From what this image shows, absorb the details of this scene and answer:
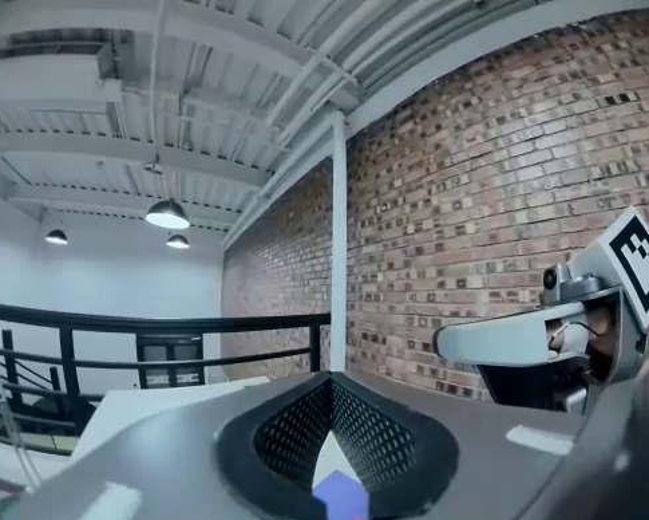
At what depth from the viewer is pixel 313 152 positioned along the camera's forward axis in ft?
6.62

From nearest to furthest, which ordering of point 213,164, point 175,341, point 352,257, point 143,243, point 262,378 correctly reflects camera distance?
1. point 262,378
2. point 352,257
3. point 213,164
4. point 143,243
5. point 175,341

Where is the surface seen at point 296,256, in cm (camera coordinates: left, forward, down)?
(28.8, 205.3, -3.6)

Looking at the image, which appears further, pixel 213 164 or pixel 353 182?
pixel 213 164

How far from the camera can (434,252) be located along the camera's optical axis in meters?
0.91

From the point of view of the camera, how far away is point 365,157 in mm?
1387

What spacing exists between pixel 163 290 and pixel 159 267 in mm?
623

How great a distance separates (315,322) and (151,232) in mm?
5677

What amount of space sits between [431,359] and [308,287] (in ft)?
3.93

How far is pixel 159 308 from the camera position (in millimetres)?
4521

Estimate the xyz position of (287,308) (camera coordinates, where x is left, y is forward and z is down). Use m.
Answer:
(0.405, 2.108, 0.523)

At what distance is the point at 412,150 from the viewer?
3.494 ft

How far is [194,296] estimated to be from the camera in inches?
202.65

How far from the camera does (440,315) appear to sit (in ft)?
2.75

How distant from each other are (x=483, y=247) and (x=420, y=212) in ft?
1.23

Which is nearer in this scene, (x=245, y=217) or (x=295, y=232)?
(x=295, y=232)

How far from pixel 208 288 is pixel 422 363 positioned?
5975 mm

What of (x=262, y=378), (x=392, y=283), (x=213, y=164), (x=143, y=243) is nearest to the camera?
(x=262, y=378)

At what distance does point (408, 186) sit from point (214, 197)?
405.2 cm

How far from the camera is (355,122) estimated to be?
1.53m

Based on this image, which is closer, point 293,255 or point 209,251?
point 293,255

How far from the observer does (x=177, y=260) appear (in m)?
4.91

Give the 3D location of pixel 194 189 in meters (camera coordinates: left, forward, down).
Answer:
(2.537, 3.516, -1.407)
